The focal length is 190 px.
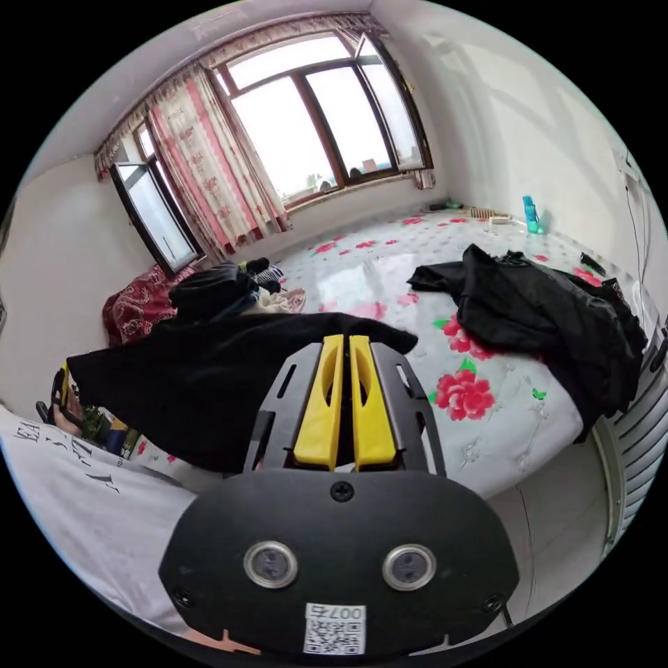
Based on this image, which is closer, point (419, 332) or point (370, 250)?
point (419, 332)

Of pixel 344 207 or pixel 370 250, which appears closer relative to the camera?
pixel 370 250

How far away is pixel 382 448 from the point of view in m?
0.06

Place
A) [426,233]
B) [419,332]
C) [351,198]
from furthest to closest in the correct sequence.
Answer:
[351,198], [426,233], [419,332]

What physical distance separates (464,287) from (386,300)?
1.002ft

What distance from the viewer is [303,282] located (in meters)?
1.18

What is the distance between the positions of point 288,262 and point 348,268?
0.79m

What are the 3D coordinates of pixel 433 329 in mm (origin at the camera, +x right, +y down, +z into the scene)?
(311, -31, 559)

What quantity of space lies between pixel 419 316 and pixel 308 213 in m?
1.69

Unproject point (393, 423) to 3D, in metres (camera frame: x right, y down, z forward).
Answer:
(0.023, 0.032, 0.067)

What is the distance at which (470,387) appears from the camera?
1.277ft

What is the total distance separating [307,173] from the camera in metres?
1.62

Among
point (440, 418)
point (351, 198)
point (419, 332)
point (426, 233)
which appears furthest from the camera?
point (351, 198)

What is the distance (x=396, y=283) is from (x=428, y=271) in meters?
0.15

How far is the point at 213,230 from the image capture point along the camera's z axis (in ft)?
5.46

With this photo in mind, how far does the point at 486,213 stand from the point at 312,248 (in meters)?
1.63

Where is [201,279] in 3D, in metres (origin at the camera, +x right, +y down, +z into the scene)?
(-0.590, -0.267, 0.729)

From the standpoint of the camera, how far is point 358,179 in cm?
170.8

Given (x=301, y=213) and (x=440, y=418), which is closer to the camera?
(x=440, y=418)

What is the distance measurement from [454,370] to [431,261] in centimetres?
66.7

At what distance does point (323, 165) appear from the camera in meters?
1.58

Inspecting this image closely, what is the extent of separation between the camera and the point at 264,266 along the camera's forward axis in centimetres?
105.3

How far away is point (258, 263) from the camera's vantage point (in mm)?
1031
